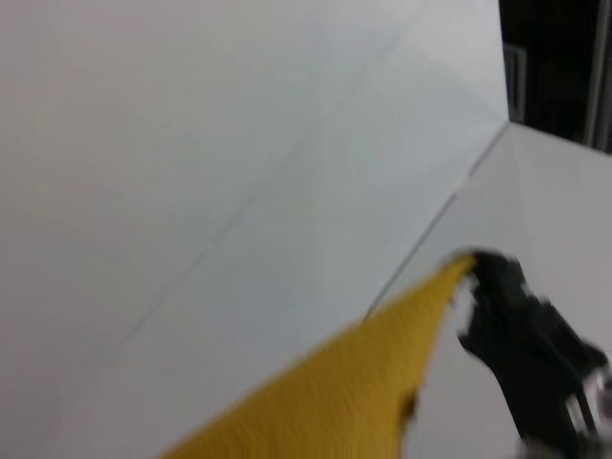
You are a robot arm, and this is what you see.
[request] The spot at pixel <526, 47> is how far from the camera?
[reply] Approximately 102.8 in
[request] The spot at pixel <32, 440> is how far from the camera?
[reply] Approximately 19.9 in
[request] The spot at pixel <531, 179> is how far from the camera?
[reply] Approximately 41.2 in
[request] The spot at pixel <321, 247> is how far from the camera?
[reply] Approximately 30.2 in
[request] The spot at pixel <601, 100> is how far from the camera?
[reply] Approximately 95.5 in
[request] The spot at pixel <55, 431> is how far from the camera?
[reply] Approximately 20.5 in
